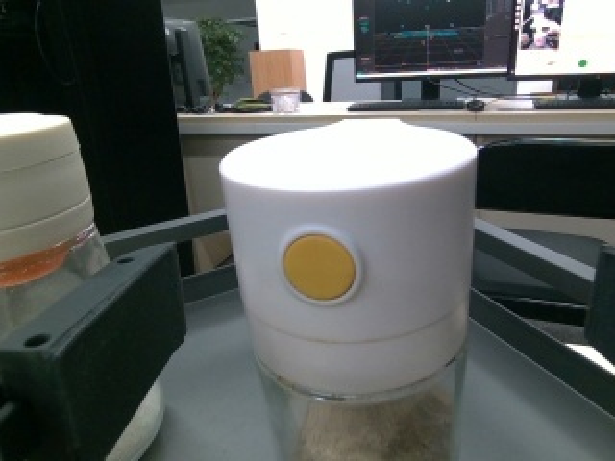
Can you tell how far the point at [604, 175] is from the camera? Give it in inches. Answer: 29.0 inches
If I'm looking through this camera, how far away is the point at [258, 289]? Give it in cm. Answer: 10.1 centimeters
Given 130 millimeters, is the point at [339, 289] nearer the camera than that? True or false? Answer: true
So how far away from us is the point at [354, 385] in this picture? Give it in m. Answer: 0.099 meters
